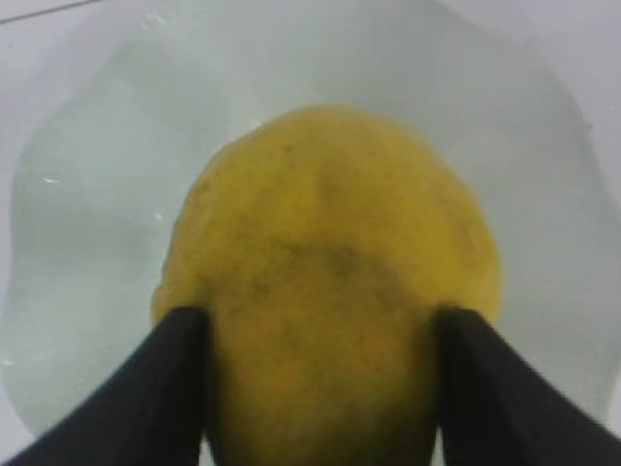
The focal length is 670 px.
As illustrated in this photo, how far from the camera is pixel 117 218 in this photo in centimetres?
27.6

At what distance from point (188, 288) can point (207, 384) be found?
1.6 cm

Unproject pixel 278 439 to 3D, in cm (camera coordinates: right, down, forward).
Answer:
(-0.4, 2.8, 9.6)

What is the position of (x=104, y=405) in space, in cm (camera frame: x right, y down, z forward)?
(-2.6, 2.2, 8.8)

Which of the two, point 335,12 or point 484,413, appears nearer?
point 484,413

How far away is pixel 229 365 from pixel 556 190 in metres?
0.225

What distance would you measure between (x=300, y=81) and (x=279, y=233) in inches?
7.08

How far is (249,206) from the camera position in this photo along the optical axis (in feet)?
0.372

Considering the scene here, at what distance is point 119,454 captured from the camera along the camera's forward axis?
7.7 centimetres

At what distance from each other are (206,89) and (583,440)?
8.67 inches

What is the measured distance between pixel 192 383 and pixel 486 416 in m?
0.044

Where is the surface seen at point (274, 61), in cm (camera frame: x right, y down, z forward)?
(-1.5, -7.1, 27.2)

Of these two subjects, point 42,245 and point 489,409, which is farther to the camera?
point 42,245

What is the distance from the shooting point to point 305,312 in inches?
3.95

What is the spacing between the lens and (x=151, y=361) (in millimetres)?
99

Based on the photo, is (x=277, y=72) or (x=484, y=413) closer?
(x=484, y=413)

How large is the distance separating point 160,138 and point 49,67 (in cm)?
6.3

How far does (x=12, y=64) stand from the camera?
0.288 metres

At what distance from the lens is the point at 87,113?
0.275m

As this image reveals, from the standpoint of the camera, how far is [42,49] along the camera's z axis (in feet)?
0.947

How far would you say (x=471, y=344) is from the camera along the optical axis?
0.343 feet
